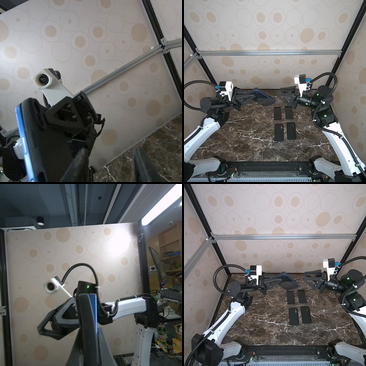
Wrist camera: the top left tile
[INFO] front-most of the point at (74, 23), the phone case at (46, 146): The phone case at (46, 146).
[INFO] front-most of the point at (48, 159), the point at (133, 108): The point at (48, 159).
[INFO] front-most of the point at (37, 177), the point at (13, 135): The point at (37, 177).
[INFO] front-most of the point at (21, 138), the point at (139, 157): The point at (139, 157).
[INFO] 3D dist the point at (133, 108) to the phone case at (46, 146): 0.73 m.
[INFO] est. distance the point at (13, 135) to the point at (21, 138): 0.71 m.
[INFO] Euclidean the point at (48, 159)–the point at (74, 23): 0.70 m.
